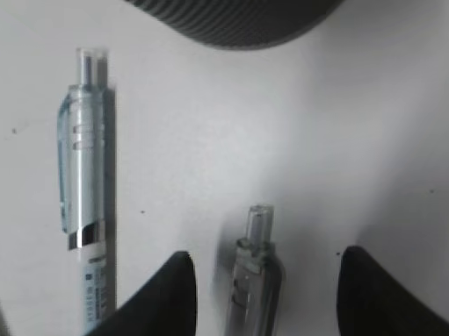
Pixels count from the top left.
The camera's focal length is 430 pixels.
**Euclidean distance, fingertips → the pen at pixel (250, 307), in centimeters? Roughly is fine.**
1

